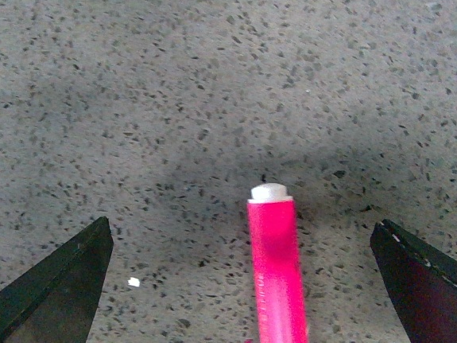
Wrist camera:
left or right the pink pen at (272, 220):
Right
